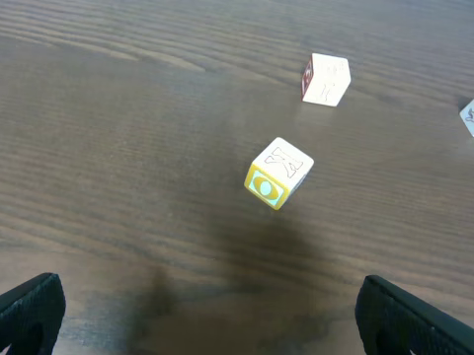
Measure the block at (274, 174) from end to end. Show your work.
True size ≈ 4.1 cm
Endpoints: (258, 198), (294, 147)
Size in the image = sqrt((294 - 258)^2 + (198 - 147)^2) = 62 px
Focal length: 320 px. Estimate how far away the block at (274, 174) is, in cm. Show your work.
Depth = focal length * true size / size in the image = 320 * 4.1 / 62 = 21.2 cm
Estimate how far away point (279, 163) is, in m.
0.203
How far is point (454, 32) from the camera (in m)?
0.367
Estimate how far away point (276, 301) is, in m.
0.187
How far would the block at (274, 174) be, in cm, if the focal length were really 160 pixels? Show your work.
Depth = focal length * true size / size in the image = 160 * 4.1 / 62 = 10.6 cm
